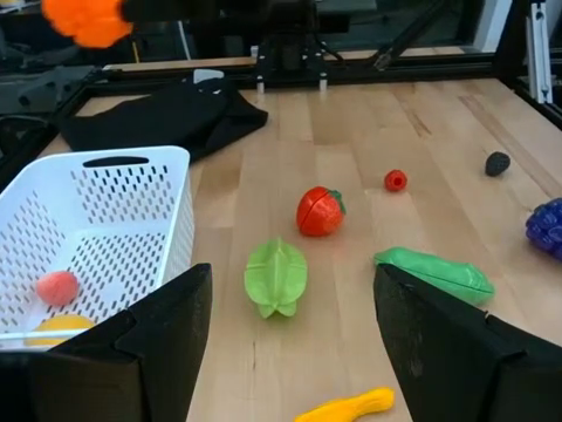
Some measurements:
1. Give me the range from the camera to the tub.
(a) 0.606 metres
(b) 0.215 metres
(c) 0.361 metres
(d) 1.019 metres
c
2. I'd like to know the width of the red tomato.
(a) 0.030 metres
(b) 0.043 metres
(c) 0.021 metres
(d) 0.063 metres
b
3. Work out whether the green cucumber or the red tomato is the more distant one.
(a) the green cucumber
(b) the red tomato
b
